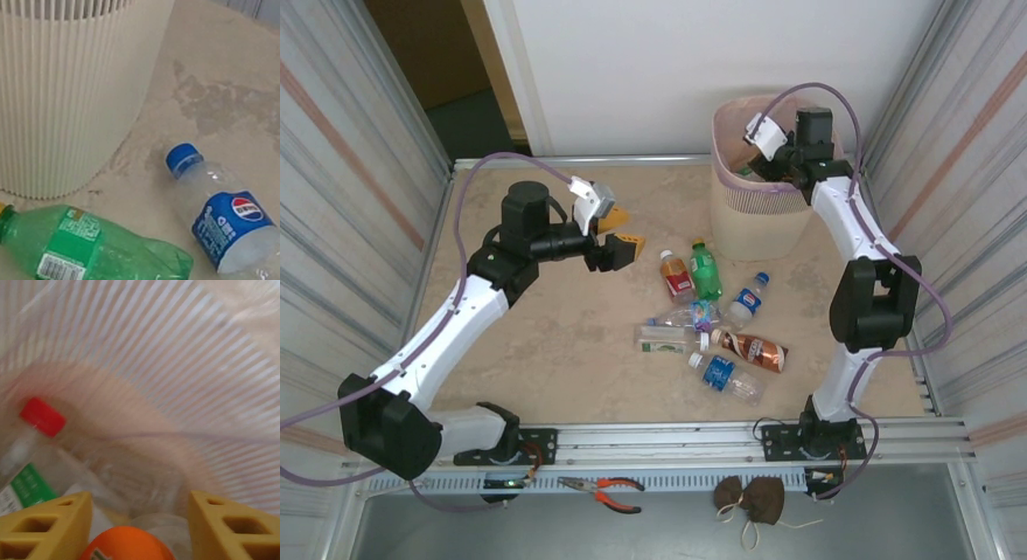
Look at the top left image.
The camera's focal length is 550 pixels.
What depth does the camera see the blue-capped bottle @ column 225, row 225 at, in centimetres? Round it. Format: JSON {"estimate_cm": 42}
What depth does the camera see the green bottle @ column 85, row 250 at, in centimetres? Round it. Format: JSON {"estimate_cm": 39}
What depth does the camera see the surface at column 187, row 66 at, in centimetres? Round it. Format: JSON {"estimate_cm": 63}
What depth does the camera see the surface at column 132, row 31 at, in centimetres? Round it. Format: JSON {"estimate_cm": 38}
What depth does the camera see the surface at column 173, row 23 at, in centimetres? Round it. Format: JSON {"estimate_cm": 69}
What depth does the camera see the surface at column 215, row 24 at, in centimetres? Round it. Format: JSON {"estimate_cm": 70}
